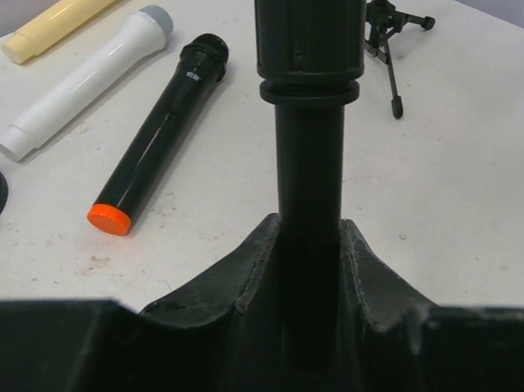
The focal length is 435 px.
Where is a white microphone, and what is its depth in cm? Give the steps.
Pixel: (86, 81)
Edges: (0, 149), (169, 14)
Span in pixels = √((169 − 0)² + (149 − 14)²) = 216 px
Physical span ≈ 23.1 cm
Distance from the camera = focal length × physical span ÷ span in pixels = 435 × 23.1 ÷ 216 = 46.5 cm
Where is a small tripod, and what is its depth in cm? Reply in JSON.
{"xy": [388, 21], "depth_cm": 49.1}
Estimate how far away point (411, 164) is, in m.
0.430
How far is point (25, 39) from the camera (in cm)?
48.0
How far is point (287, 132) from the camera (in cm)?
10.0
